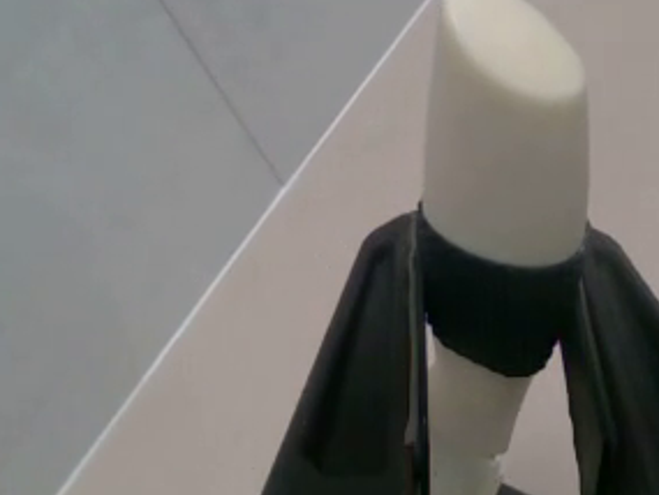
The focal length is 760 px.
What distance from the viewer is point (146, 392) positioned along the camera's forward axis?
1.761ft

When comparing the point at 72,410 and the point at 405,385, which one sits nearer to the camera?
the point at 405,385

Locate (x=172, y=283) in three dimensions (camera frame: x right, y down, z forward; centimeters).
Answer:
(-10.9, 2.7, 55.3)

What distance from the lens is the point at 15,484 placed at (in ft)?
1.59

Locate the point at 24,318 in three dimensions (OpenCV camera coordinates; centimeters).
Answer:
(-17.9, 4.3, 47.4)

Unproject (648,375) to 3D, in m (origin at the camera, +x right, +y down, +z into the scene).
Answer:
(0.034, 0.014, 0.077)

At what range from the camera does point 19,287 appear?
18.43 inches

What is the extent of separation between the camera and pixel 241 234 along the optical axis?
1.952 feet

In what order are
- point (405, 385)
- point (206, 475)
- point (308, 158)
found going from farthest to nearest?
1. point (308, 158)
2. point (206, 475)
3. point (405, 385)

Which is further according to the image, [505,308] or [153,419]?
[153,419]

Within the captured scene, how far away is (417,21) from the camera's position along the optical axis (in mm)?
726

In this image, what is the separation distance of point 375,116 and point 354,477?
1.965 ft

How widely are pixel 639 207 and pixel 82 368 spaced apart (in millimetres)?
381

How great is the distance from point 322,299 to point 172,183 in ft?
0.43

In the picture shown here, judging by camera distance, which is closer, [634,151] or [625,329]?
[625,329]

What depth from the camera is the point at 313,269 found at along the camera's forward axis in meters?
0.56

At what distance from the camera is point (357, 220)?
0.57 metres

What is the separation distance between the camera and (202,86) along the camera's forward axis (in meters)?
0.55

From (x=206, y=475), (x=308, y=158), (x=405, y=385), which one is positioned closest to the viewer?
(x=405, y=385)

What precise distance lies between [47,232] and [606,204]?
35.5 centimetres

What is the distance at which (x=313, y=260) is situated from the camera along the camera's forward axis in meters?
0.56

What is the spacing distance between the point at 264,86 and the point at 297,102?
1.49 inches

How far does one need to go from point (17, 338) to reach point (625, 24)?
20.36 inches
